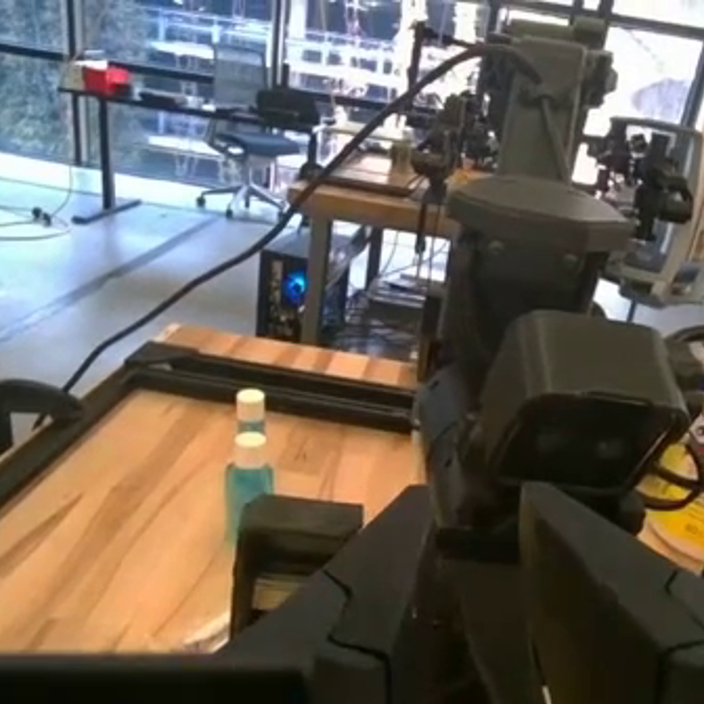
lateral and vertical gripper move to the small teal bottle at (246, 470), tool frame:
left 14.0 cm; down 17.5 cm
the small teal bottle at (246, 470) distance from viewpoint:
49.9 cm
